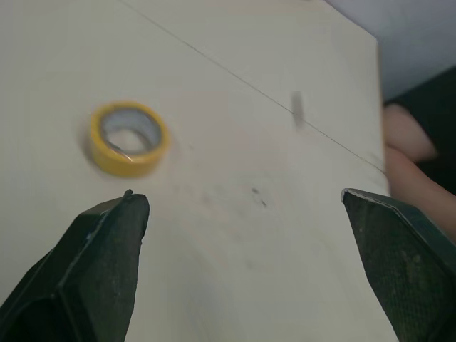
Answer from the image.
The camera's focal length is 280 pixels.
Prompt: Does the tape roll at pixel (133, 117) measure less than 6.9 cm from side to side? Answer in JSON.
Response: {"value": true}

